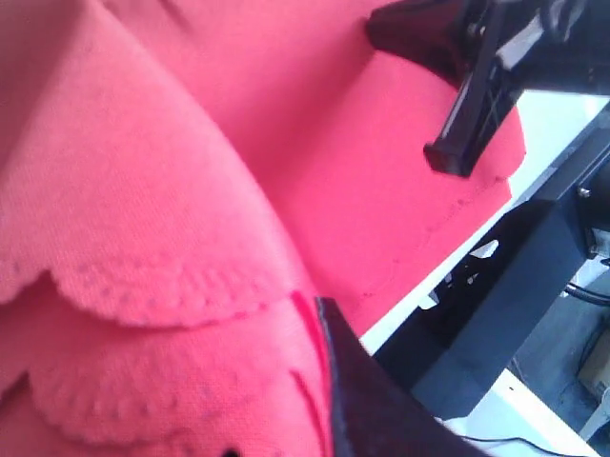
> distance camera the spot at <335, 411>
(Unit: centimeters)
7.0 cm
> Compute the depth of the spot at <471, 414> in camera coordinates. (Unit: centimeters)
58.2 cm
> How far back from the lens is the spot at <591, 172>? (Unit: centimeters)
42.6 cm
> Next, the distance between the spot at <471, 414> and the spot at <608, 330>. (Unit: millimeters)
2029 mm
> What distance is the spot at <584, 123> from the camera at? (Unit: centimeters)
45.1 cm
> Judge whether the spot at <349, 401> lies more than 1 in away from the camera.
Yes
